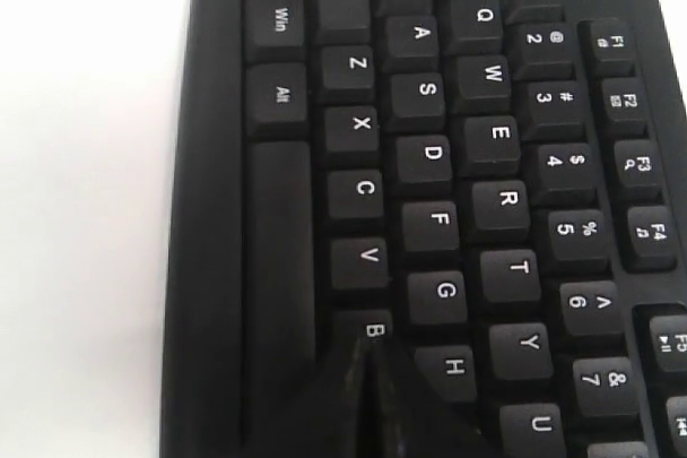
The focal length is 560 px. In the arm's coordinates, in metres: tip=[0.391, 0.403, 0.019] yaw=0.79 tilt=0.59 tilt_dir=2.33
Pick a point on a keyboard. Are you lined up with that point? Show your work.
Keyboard: at (497, 204)
Going straight down, the gripper lands at: (364, 402)
Offset right in the image: about 0.034 m
Offset up in the image: about 0.051 m
Image right, in the arm's axes = (cos(yaw), sin(yaw)) = (cos(0.79), sin(0.79)) = (0.704, 0.710)
Image up, in the arm's axes = (-sin(yaw), cos(yaw)) = (-0.710, 0.704)
Move = offset right * image right + offset up * image up = 0.034 * (0.704, 0.710) + 0.051 * (-0.710, 0.704) = (-0.012, 0.060) m
Goal = tip + move = (0.391, 0.403) + (-0.012, 0.060) = (0.379, 0.463) m
Distance to move = sqrt((-0.012)^2 + 0.060^2) = 0.061 m
Lined up (within 0.02 m)? 0.061 >= 0.02, so no
